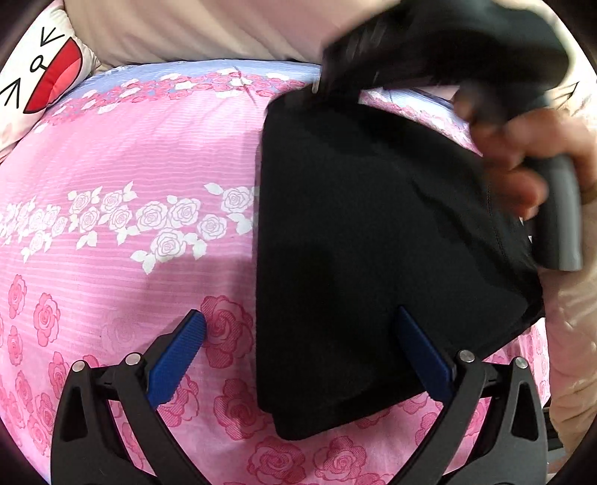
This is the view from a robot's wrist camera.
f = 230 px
pixel of the pink floral bedsheet = (130,179)
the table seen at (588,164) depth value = Not in view
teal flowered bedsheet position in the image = Teal flowered bedsheet not visible
the spot at (271,267) z distance from camera = 12.3 cm
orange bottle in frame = No
Euclidean the spot at (237,67)–the spot at (184,312) = 42.4 cm
